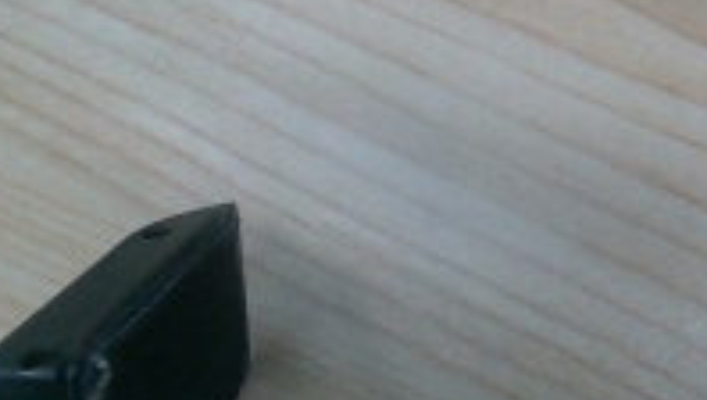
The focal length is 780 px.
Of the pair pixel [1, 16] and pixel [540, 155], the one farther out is pixel [1, 16].
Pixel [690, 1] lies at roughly 12.7 cm from the camera.
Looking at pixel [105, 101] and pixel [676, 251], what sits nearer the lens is pixel [676, 251].
